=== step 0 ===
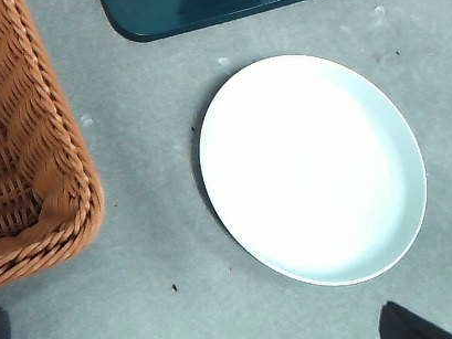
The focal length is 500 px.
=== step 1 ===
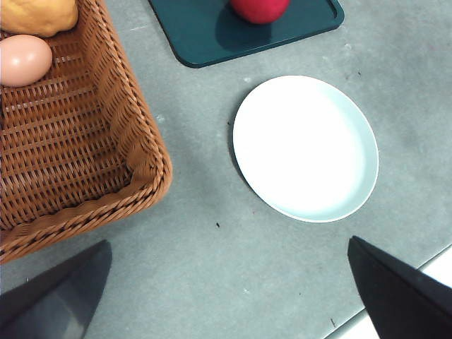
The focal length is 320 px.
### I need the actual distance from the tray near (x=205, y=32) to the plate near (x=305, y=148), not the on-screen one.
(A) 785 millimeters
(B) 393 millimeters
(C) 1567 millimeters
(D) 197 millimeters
(D) 197 millimeters

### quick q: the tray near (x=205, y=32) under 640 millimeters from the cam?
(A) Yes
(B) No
(A) Yes

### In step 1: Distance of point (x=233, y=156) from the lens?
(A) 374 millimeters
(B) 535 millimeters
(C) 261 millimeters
(A) 374 millimeters

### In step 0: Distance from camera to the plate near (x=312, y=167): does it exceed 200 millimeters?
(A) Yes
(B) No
(A) Yes

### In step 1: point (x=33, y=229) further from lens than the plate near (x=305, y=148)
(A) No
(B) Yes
(A) No

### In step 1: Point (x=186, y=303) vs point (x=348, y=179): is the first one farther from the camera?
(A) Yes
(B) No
(B) No

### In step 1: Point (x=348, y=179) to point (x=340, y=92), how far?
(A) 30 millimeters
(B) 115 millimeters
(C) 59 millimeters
(B) 115 millimeters

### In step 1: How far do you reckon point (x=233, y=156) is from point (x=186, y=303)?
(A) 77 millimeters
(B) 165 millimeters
(B) 165 millimeters

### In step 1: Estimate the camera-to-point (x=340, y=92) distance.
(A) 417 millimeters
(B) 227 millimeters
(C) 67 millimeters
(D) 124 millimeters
(A) 417 millimeters

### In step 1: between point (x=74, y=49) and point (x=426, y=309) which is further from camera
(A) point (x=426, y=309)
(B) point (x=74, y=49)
(B) point (x=74, y=49)

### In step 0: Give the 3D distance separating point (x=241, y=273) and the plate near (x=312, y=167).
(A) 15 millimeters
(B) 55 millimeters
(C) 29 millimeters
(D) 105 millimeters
(D) 105 millimeters

